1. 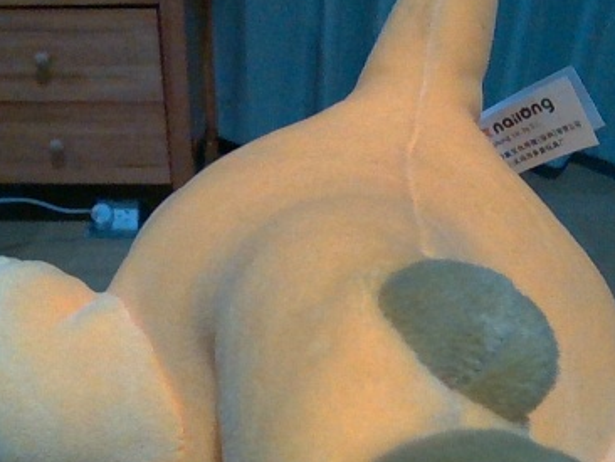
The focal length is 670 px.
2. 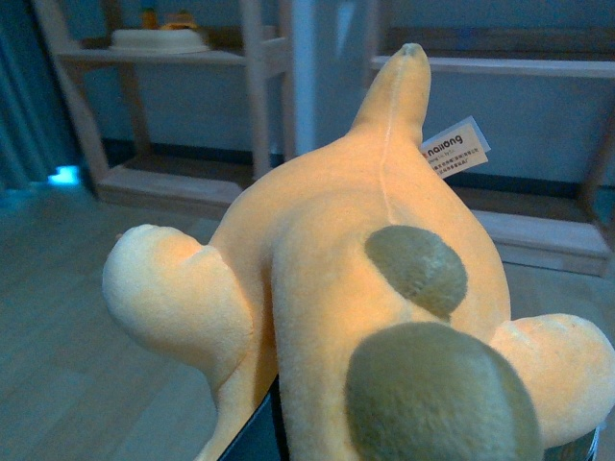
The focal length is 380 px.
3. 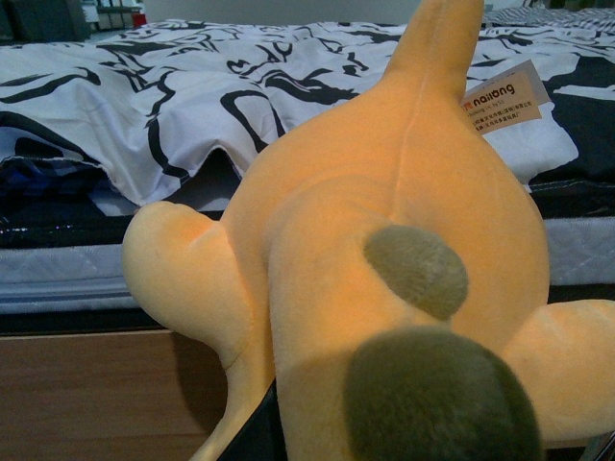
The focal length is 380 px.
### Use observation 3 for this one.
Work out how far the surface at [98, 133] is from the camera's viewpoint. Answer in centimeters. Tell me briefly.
21.8cm.

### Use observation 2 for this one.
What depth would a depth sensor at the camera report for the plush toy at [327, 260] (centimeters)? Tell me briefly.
7.6cm.

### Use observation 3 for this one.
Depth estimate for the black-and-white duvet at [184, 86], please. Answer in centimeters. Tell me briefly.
The black-and-white duvet at [184, 86] sits about 29.6cm away.

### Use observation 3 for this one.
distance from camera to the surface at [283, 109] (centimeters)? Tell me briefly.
Close to 28.8cm.

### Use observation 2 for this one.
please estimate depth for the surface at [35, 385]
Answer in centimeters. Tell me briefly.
Maybe 72.1cm.

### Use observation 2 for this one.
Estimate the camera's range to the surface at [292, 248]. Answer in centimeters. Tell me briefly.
9.1cm or so.

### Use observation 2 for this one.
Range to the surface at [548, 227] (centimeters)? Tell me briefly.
Looks like 102.5cm.

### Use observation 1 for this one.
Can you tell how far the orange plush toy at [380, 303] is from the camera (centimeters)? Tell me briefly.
Around 7.0cm.

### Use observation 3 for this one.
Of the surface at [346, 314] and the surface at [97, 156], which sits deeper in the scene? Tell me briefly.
The surface at [97, 156] sits farther back.

